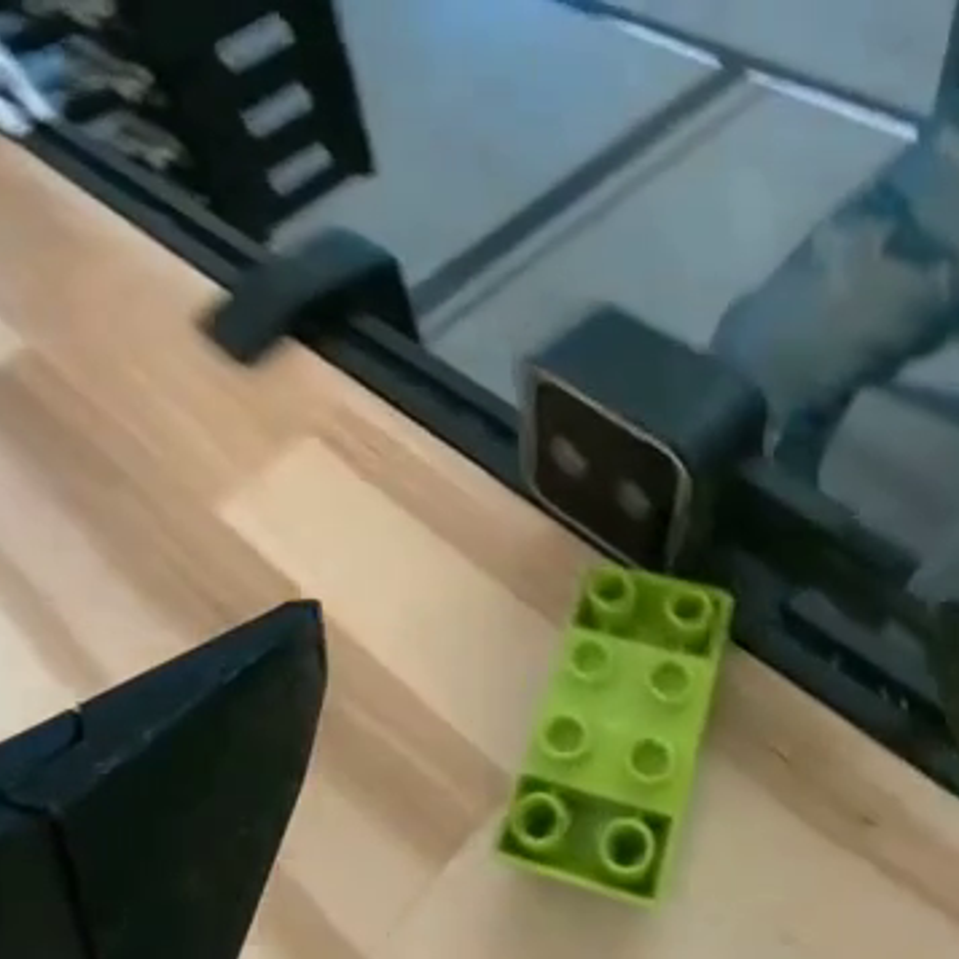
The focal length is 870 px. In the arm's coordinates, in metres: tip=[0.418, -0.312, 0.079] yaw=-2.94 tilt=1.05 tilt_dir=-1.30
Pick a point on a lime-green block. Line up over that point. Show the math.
Lime-green block: pixel (616, 723)
Going straight down, the gripper lands at: (659, 805)
Gap right in the picture ≈ -0.007 m
Gap up in the picture ≈ 0.016 m
Picture right, in the arm's axes = (cos(yaw), sin(yaw)) = (cos(-2.94), sin(-2.94)) = (-0.980, -0.200)
Picture up, in the arm's axes = (-sin(yaw), cos(yaw)) = (0.200, -0.980)
Move = gap right × picture right + gap up × picture up = -0.007 × (-0.980, -0.200) + 0.016 × (0.200, -0.980) = (0.010, -0.014) m
New position = tip + move = (0.418, -0.312) + (0.010, -0.014) = (0.428, -0.326) m
Length of the move = √(0.010² + (-0.014)²) = 0.017 m
Lined up to begin with (within 0.02 m)? 0.017 < 0.02, so yes
